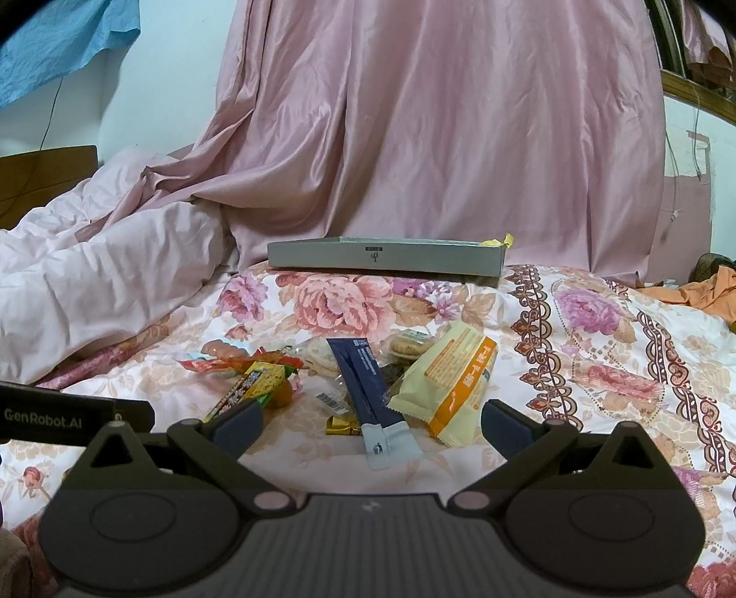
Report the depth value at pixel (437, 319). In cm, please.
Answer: about 42.8 centimetres
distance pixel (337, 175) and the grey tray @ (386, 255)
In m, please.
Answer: about 0.307 metres
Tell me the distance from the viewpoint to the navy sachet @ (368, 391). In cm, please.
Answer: about 28.5 centimetres
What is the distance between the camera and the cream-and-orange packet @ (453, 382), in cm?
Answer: about 25.7 centimetres
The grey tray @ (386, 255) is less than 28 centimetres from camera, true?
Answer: no
